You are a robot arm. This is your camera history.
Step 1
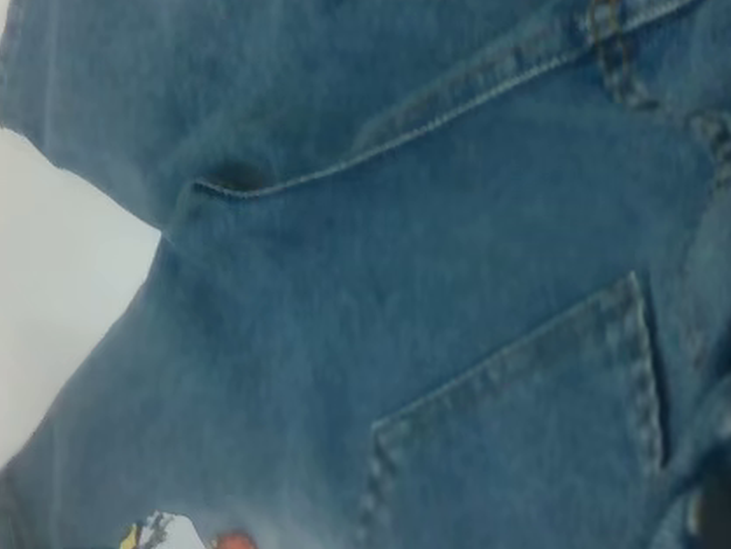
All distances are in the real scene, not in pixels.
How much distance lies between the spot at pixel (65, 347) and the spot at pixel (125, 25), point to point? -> That's roughly 152 mm.
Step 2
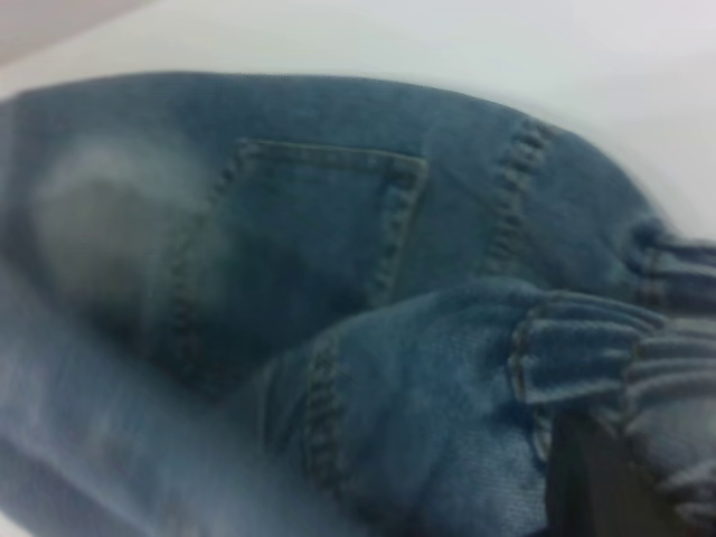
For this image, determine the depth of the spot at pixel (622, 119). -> The spot at pixel (622, 119) sits about 238 mm away.
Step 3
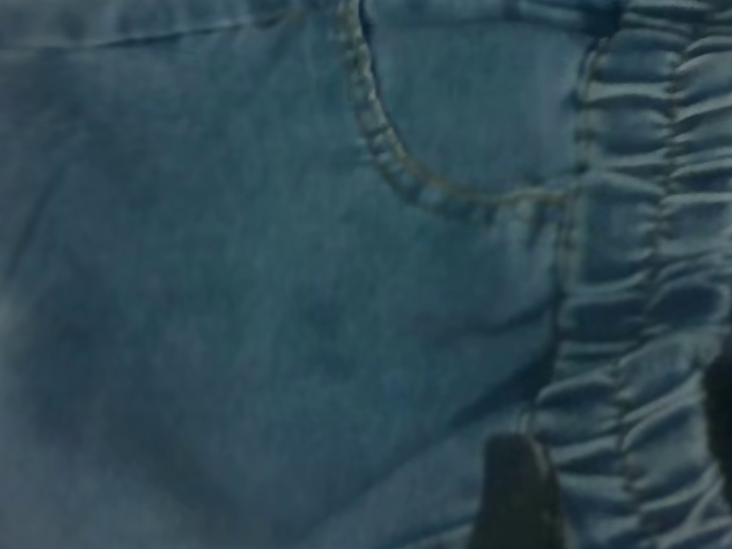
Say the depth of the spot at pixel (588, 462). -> The depth is 209 mm.
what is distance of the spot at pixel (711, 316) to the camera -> Looks like 212 mm.
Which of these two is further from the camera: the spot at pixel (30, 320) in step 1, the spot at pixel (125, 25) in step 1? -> The more distant is the spot at pixel (30, 320) in step 1.
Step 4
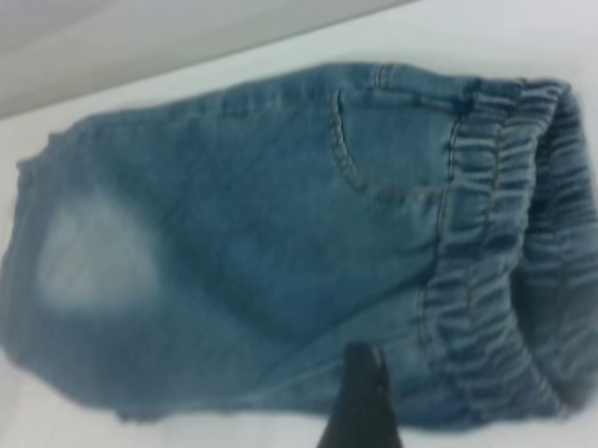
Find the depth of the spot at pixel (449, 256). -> 274 mm or so.
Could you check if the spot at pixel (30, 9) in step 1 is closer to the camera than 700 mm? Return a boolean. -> True
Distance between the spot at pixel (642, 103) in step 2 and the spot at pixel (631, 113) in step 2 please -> Approximately 5 mm.
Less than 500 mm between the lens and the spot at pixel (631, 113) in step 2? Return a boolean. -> True
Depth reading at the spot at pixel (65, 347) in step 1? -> Approximately 478 mm.
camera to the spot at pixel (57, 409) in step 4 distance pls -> Roughly 477 mm.
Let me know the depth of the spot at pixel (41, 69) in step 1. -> Depth: 470 mm.
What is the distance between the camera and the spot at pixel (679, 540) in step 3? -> Estimated at 197 mm.
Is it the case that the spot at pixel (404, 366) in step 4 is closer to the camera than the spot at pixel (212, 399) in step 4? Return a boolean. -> True
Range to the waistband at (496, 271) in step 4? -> Depth: 252 mm.
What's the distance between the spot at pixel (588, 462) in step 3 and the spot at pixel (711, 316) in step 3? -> I get 42 mm.
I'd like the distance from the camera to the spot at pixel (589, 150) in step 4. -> It's 267 mm away.
